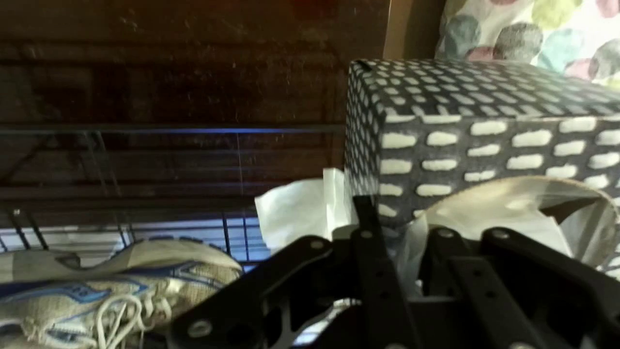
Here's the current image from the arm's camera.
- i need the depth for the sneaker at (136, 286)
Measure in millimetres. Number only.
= 334
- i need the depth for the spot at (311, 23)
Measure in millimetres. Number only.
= 577
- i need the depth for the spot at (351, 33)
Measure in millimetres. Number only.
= 591
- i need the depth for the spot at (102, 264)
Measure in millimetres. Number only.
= 364
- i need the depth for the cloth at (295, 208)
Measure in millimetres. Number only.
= 364
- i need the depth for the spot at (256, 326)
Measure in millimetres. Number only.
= 88
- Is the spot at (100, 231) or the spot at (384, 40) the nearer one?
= spot at (384, 40)
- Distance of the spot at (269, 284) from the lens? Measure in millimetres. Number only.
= 101
